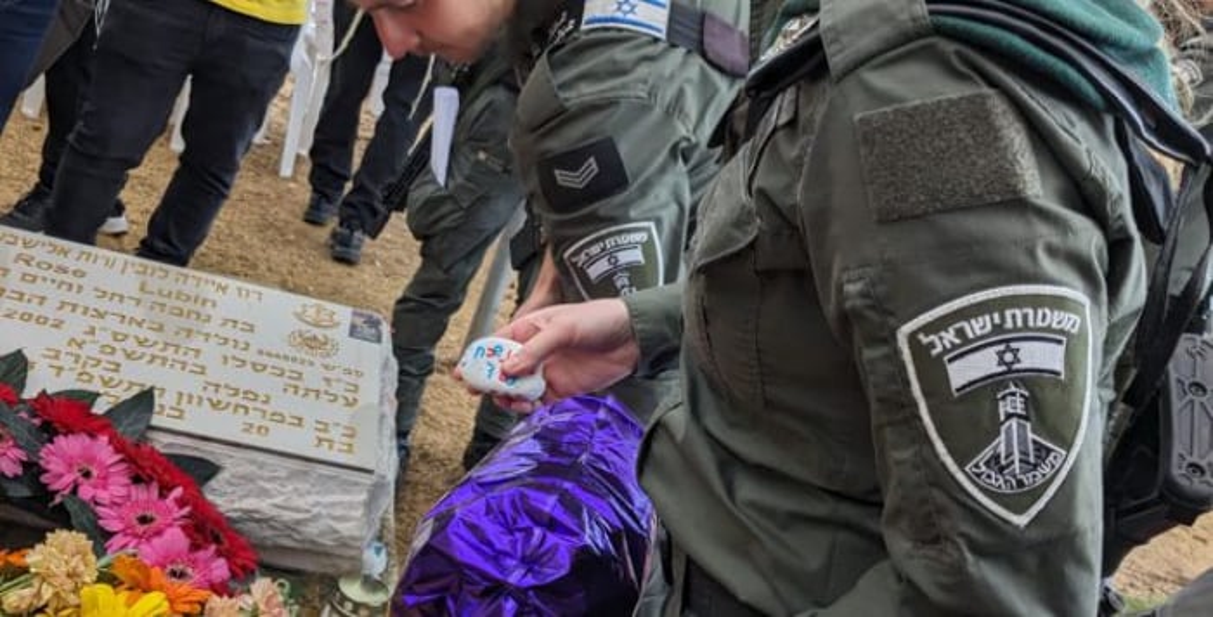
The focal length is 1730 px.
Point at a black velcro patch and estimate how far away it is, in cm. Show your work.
Location: (945, 156)
Edges: (862, 163), (1030, 148)
Apparent size = √((1030 − 862)² + (163 − 148)²) = 169 px
Real size ≈ 7.8 cm
Depth = focal length × real size ÷ apparent size = 1730 × 7.8 ÷ 169 = 79.8 cm
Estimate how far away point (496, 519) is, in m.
1.06
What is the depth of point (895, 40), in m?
0.82
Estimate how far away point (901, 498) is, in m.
0.81
